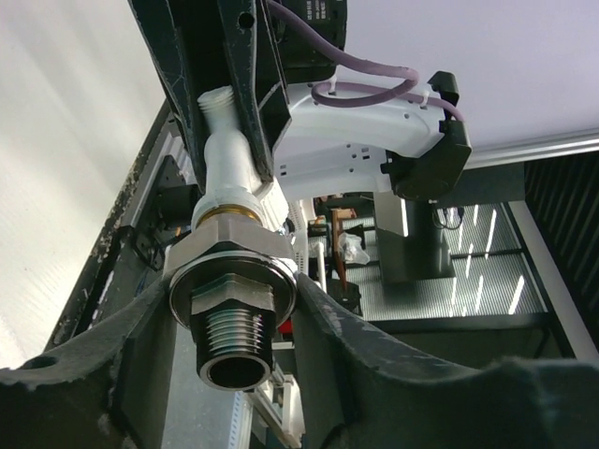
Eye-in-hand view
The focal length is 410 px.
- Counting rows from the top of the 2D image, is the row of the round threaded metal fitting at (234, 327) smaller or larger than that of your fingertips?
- Larger.
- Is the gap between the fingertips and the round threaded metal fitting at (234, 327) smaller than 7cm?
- Yes.
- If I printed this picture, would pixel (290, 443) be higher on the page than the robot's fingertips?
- No.
